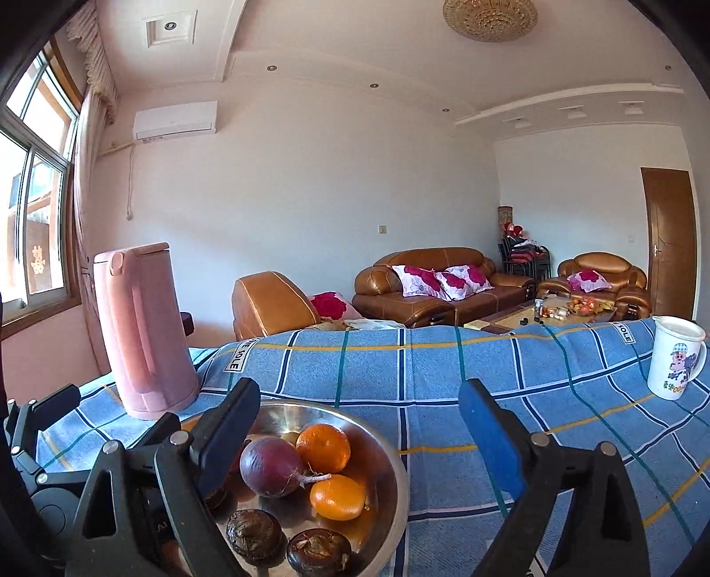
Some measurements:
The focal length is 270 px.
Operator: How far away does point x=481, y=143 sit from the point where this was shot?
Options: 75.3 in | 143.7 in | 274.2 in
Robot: 143.7 in
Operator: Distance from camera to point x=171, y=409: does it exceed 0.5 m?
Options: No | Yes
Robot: No
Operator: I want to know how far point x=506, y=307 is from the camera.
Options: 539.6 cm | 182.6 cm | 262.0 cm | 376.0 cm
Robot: 262.0 cm
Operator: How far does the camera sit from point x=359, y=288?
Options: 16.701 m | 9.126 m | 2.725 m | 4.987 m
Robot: 2.725 m
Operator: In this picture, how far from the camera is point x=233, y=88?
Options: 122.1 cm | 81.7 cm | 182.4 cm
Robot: 182.4 cm
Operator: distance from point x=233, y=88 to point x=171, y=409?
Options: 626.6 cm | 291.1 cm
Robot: 291.1 cm
